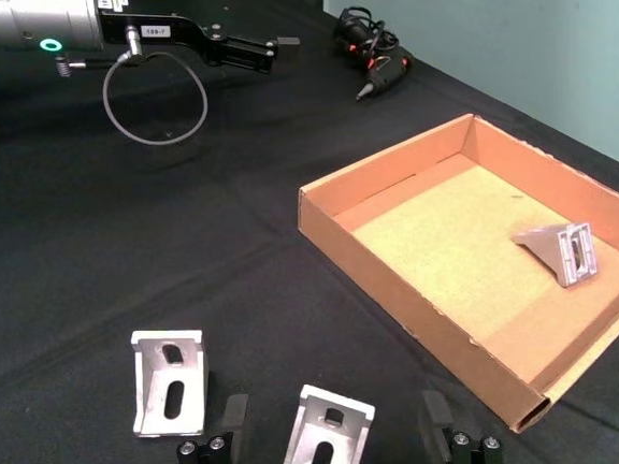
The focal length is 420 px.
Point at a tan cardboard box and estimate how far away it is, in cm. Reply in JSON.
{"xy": [412, 312], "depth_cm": 26.0}
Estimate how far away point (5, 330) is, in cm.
25.7
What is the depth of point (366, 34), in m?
0.51
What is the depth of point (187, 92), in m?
0.46
